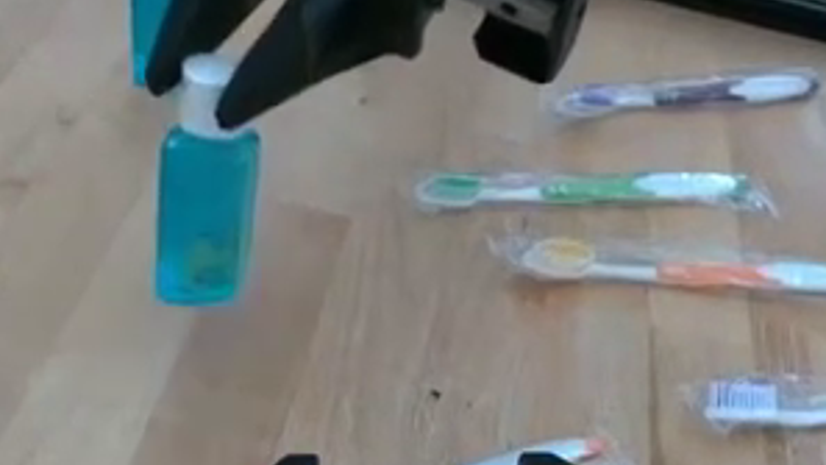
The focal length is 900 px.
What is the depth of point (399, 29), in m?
0.30
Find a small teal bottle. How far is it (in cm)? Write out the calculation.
Position in the image: (207, 151)
Endpoints: (159, 177), (253, 185)
Span in pixels = sqrt((253 - 159)^2 + (185 - 177)^2) = 94 px
Physical span: about 3.2 cm
Distance from the camera = focal length * physical span / span in pixels = 900 * 3.2 / 94 = 30.6 cm
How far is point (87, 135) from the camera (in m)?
0.43
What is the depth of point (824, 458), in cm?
35.9
